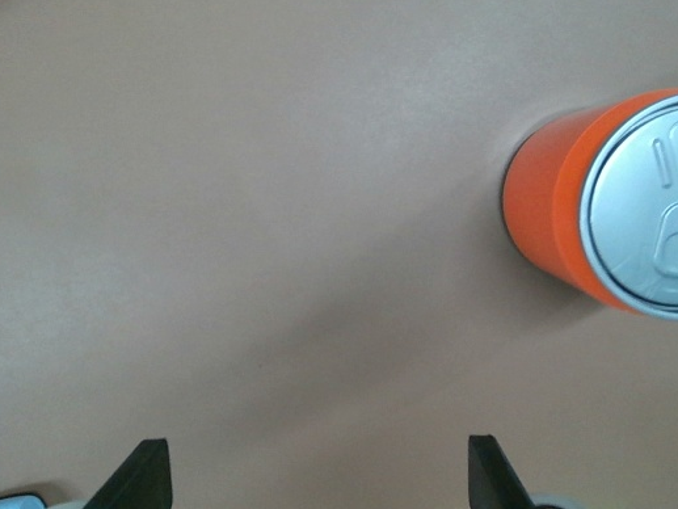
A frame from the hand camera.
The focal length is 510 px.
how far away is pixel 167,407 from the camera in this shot It's about 61.4 centimeters away.
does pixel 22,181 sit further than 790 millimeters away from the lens No
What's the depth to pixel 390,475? Looks like 60.9 centimeters.
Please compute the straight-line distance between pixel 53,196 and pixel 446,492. ~57.8 centimeters
